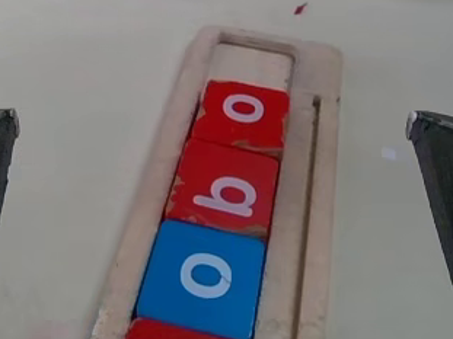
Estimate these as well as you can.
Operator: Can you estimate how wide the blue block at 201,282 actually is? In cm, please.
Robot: Around 3.1cm
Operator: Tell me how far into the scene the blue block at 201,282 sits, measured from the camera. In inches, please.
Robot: Around 6.2in
